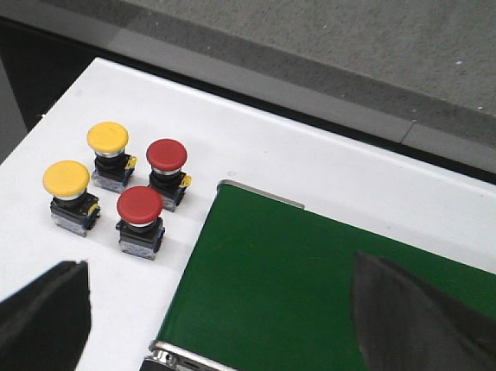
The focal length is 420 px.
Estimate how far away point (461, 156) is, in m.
0.50
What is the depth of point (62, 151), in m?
0.47
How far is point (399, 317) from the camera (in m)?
0.09
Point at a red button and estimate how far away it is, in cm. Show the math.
Position in the image: (139, 204)
Opposite edges: (117, 205), (162, 205)
Span in pixels = 162 - 117 = 45 px
True span ≈ 3.8 cm
Distance from the camera = focal length · true span / span in pixels = 420 · 3.8 / 45 = 35.5 cm
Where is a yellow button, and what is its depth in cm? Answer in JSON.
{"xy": [66, 177], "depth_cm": 36.2}
